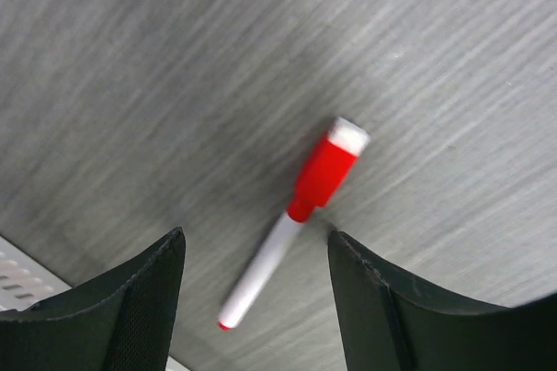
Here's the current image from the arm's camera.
Could you tell me how far to the left or right the red-capped marker @ (337, 151) is from the fingers? Right: 2.7cm
what's the forward distance to the red-capped marker @ (337, 151) from the fingertips along the gripper's pointing direction Around 0.8cm
